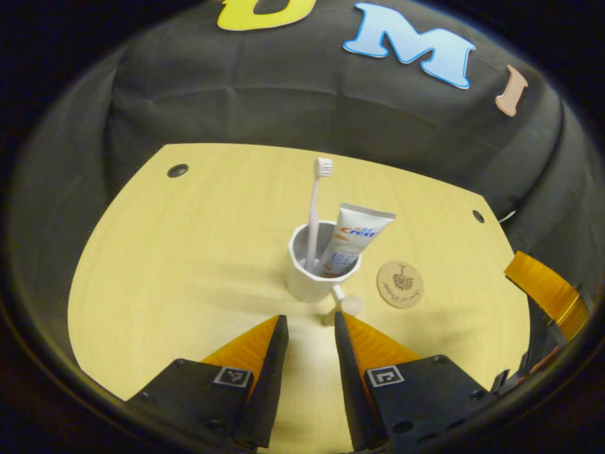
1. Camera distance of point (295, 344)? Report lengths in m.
0.23 m
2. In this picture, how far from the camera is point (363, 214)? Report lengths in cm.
16 cm
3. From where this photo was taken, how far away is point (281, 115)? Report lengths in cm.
49 cm
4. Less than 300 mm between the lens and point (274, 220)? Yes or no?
No
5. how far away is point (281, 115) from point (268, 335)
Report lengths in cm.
58 cm
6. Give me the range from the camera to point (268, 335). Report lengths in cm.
11 cm
